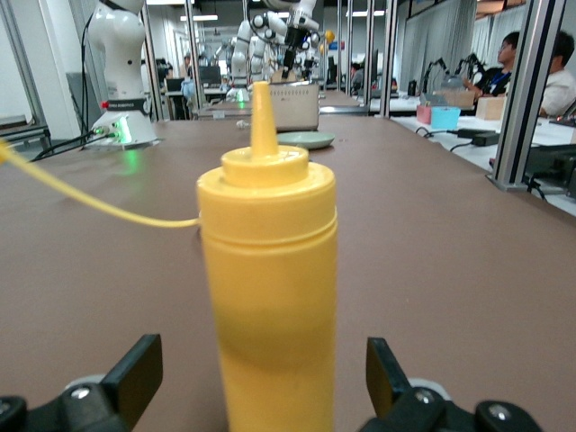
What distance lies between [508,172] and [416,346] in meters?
0.520

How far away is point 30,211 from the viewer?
0.592 metres

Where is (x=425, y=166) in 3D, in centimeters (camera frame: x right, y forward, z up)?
(31.0, 79.9, 11.6)

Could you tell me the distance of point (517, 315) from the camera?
30.6 cm

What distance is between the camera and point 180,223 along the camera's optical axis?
0.492m

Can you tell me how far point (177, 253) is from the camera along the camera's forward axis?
434 mm

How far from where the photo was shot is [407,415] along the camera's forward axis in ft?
0.314

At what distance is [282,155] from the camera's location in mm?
139

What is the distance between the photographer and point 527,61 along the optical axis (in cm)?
58.6

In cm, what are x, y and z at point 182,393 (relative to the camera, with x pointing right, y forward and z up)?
(-7.4, 23.8, -12.1)

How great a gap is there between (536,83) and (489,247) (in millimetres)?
365

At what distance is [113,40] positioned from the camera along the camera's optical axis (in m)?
1.023

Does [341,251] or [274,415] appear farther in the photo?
[341,251]

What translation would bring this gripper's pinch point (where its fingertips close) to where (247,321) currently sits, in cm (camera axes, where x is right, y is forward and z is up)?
(-0.7, -2.0, 1.7)

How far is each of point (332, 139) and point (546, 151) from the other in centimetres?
52.7

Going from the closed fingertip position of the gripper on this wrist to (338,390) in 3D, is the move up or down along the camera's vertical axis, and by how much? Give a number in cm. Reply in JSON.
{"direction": "down", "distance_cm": 5.9}

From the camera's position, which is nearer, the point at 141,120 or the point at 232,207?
the point at 232,207

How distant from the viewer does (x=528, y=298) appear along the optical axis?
32.8cm

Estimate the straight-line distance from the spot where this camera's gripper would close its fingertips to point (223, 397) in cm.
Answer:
10.2

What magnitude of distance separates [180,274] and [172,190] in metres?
0.334

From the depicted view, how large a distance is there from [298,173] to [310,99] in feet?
3.982

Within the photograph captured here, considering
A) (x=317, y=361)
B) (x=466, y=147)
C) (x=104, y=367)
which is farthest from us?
(x=466, y=147)

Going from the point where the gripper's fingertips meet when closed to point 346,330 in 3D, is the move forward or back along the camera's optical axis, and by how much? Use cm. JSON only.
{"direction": "forward", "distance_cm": 13.0}

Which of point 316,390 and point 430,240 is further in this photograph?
point 430,240

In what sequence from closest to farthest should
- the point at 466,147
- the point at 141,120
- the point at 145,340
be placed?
the point at 145,340 → the point at 466,147 → the point at 141,120

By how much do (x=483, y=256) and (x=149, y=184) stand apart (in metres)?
0.628

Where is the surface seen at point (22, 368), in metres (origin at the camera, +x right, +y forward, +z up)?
(-0.205, 0.264, -0.116)
